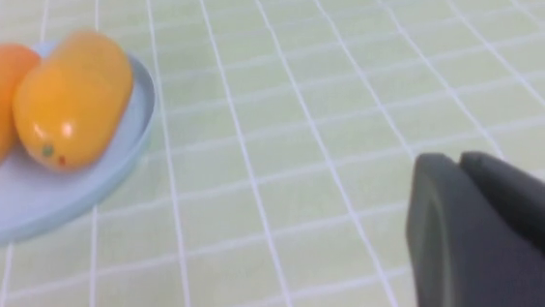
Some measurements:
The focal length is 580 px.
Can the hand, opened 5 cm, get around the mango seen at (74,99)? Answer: Nope.
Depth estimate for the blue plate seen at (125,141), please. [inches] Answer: The blue plate seen at (125,141) sits about 16.0 in away.
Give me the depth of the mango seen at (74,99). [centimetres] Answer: Estimated at 36.4 cm.
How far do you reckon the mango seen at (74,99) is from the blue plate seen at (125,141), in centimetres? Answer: That's roughly 5.6 cm.
